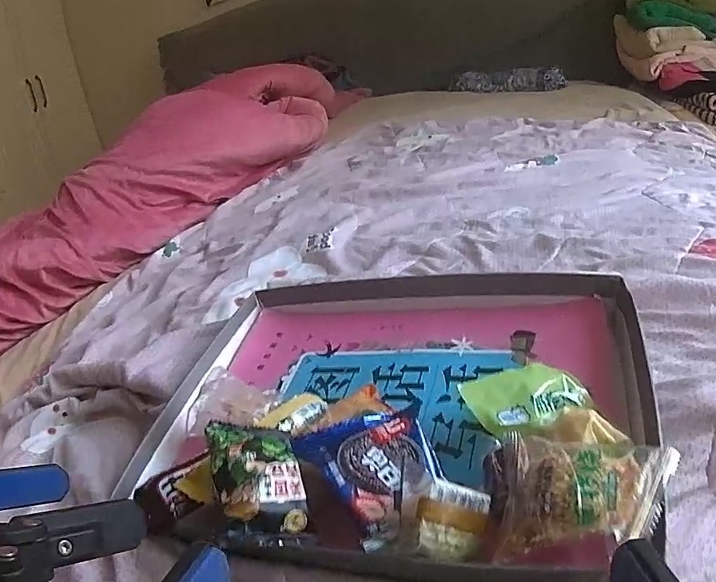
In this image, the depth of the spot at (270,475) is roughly 21.4cm.
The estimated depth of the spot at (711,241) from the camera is 40.0cm.
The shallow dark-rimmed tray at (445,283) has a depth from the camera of 36.9cm.
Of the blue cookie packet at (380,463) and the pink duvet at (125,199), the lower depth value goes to the blue cookie packet.
